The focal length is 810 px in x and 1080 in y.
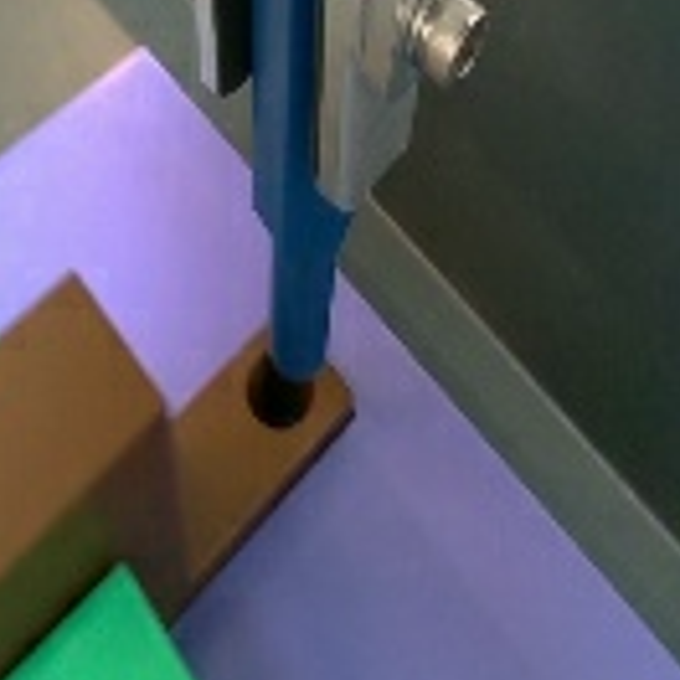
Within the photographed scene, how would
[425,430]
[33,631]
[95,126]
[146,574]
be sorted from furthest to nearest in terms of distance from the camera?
[95,126] > [425,430] > [146,574] > [33,631]

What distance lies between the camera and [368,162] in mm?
144

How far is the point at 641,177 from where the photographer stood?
26.1cm

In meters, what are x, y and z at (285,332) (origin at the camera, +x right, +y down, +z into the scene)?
(-0.014, -0.002, 0.202)

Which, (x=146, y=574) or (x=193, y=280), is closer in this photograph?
(x=146, y=574)

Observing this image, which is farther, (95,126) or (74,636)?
(95,126)

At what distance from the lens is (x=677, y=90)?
0.803 ft

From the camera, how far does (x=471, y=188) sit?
305 mm

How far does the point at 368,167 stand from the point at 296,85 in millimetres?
17

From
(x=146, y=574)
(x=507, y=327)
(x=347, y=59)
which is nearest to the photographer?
(x=347, y=59)

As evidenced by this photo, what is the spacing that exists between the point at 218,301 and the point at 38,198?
0.067 metres

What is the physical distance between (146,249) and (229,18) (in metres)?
0.118

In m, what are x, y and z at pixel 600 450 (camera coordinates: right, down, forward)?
(0.092, 0.029, 0.301)

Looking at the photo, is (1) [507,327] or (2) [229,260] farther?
(1) [507,327]

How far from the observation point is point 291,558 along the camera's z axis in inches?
8.55

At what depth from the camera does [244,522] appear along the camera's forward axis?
0.211m

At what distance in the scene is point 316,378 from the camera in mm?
229

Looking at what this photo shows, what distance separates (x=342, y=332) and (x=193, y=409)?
0.169ft

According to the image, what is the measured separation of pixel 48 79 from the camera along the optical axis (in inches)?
13.64

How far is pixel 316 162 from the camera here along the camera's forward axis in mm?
145

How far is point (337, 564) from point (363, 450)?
0.026 m

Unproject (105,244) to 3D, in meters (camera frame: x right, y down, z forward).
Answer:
(-0.075, -0.023, 0.250)

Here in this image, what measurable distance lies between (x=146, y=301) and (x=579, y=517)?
15.9cm
